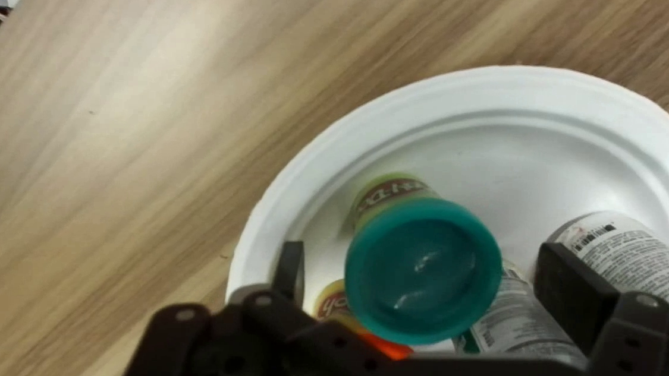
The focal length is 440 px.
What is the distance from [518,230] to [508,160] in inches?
1.34

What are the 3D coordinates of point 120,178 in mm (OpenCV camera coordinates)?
(-90, -4, 185)

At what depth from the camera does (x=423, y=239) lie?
5.49 inches

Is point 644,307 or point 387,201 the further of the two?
point 387,201

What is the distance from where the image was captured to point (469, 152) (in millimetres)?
180

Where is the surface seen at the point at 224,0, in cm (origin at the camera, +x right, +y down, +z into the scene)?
(-4.0, -6.9, 16.2)

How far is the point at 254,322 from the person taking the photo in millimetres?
107

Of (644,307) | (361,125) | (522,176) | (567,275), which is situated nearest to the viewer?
(644,307)

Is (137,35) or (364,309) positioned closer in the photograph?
(364,309)

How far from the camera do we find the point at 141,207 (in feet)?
0.62

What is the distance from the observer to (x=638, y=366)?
0.08 meters

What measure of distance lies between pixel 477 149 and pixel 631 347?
103 millimetres

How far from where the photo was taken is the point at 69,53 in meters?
0.17

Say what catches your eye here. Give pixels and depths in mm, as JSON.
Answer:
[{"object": "teal lid", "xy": [423, 272], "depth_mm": 144}]

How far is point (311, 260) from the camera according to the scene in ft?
0.63

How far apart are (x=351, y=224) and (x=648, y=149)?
4.66 inches

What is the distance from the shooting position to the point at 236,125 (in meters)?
0.18
